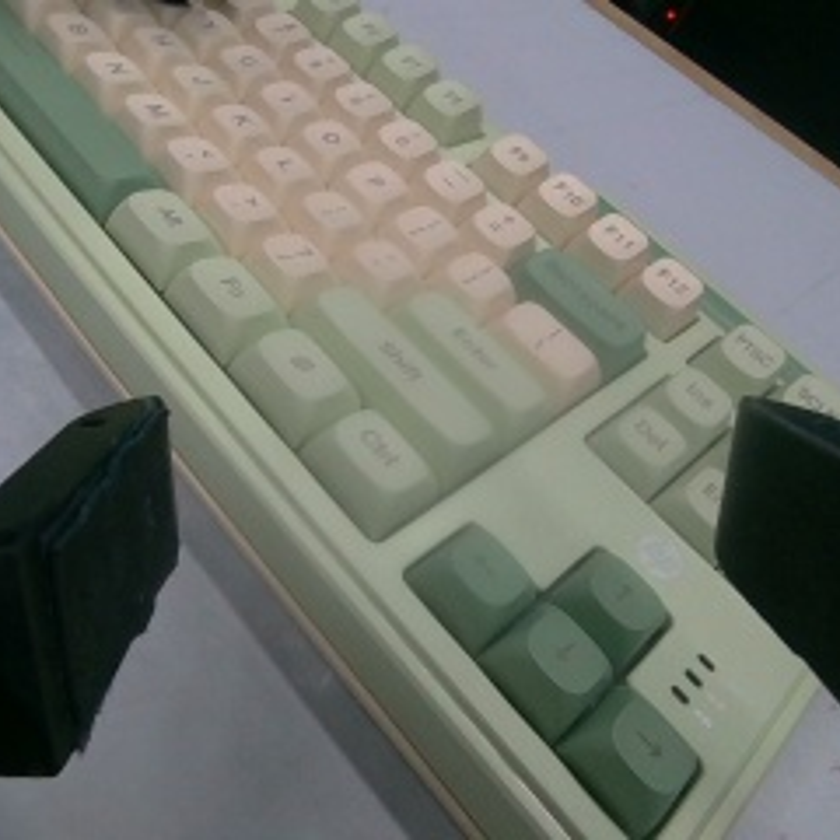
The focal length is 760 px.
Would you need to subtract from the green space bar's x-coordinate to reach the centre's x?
no
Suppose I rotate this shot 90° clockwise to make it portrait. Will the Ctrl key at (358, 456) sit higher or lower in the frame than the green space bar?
lower
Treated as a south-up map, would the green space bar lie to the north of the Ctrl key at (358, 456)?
no
